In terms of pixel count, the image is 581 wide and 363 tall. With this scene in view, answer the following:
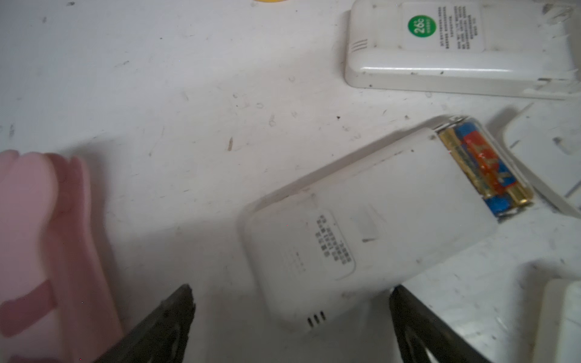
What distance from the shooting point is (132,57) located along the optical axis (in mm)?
149

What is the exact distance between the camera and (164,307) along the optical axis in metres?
0.078

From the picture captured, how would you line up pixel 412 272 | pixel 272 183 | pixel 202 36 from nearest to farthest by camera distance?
pixel 412 272, pixel 272 183, pixel 202 36

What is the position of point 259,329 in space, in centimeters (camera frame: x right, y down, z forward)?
(-1.5, 7.0, 10.0)

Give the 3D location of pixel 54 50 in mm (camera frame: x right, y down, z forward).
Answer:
(-182, -91, 158)

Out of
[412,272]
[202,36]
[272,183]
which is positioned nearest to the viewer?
[412,272]

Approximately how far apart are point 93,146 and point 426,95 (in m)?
0.211

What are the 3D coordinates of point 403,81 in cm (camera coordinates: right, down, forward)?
(6.6, -5.1, 11.7)

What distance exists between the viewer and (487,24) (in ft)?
0.361

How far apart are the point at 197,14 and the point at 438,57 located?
16.6 centimetres

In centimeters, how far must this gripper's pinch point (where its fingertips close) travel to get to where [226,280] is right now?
3.4

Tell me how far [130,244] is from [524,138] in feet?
0.735

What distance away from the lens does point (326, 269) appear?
0.090m

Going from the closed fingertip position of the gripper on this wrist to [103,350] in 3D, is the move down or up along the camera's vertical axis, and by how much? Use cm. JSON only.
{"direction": "down", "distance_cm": 2.1}

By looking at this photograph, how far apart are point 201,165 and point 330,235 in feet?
0.275

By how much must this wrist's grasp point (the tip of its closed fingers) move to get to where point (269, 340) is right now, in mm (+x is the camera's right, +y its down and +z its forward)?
(-9, 23, 4)

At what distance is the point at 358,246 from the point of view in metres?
0.092

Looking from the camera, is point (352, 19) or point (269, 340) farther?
point (352, 19)

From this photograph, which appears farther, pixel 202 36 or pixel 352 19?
pixel 202 36

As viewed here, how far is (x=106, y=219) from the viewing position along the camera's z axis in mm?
119

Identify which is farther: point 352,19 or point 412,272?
point 352,19

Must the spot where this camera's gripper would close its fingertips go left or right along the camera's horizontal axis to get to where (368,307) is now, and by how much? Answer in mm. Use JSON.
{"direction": "right", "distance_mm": 39}

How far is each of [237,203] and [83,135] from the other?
0.116 meters

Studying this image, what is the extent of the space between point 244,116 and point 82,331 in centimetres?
12.0

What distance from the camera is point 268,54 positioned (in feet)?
0.455

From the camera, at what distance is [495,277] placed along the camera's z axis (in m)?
0.097

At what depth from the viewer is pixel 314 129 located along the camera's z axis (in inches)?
4.79
